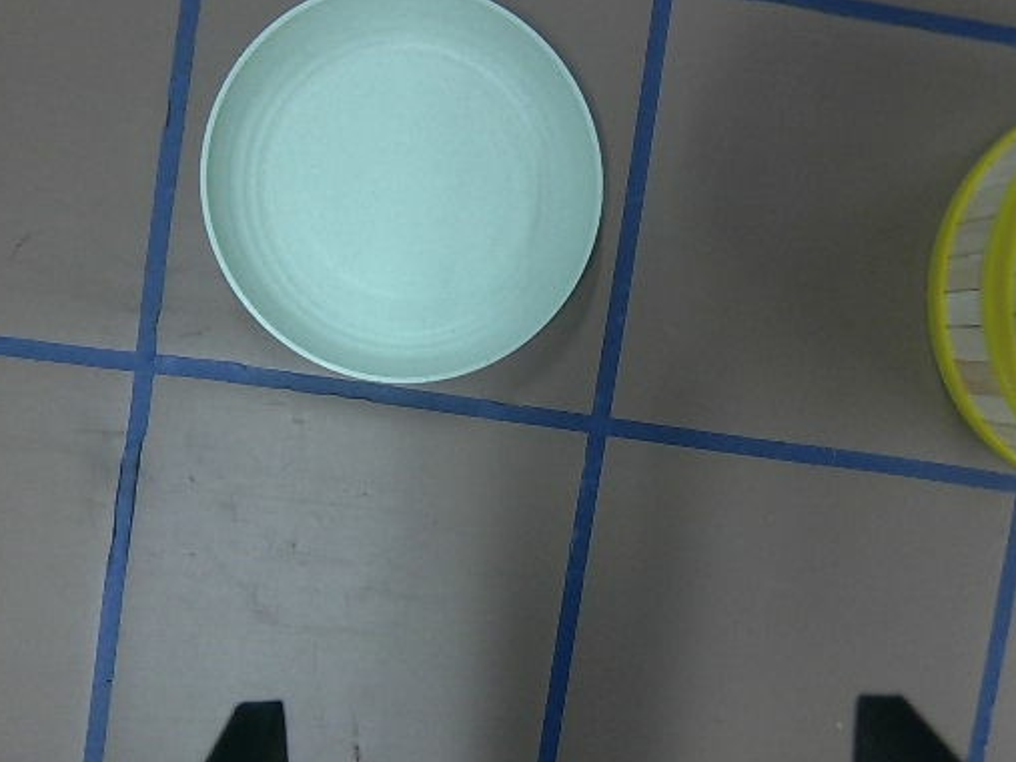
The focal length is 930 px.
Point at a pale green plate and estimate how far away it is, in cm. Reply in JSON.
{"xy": [403, 167], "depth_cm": 48.4}
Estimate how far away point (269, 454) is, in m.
0.492
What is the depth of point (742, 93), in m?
0.493
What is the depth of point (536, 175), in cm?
48.6
